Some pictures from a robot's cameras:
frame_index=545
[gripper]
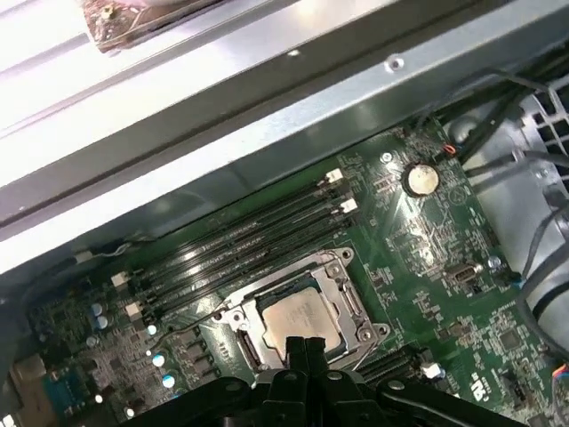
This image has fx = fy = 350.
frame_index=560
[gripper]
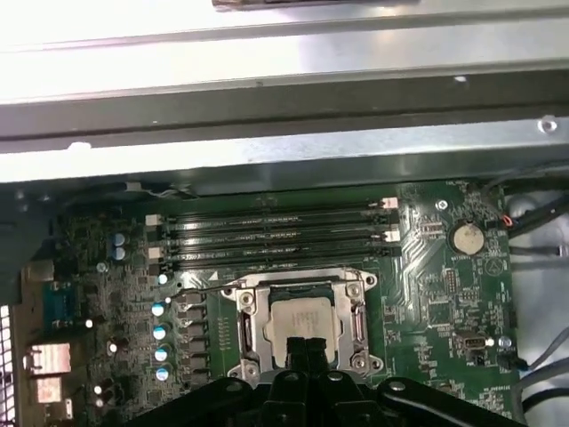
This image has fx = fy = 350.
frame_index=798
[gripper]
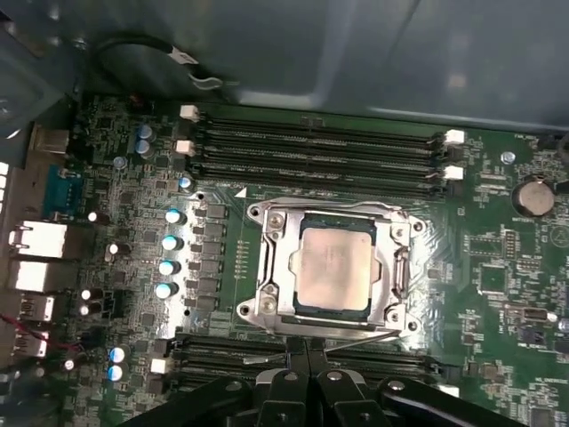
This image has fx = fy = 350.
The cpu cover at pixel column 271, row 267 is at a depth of 7.7 inches.
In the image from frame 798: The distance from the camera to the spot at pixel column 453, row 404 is 3.9 inches.
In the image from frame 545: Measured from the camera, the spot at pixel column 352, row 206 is 8.6 inches away.
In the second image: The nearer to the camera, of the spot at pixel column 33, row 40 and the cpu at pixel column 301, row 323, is the cpu at pixel column 301, row 323.
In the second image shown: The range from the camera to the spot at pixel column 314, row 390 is 4.6 inches.
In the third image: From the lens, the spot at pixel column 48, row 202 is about 7.5 inches away.
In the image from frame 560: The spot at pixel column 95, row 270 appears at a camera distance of 9.1 inches.
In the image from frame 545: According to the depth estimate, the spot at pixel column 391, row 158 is 9.2 inches from the camera.
